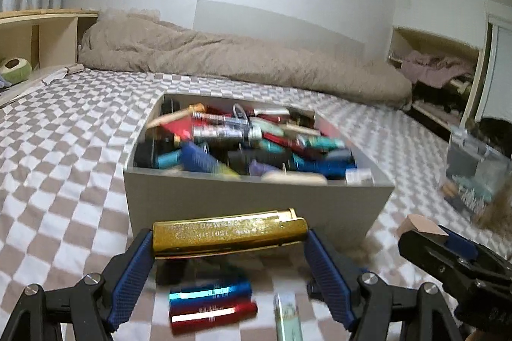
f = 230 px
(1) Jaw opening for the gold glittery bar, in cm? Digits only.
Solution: 1.9
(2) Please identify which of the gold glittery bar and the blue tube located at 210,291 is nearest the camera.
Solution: gold glittery bar
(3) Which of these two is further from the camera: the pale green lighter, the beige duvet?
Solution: beige duvet
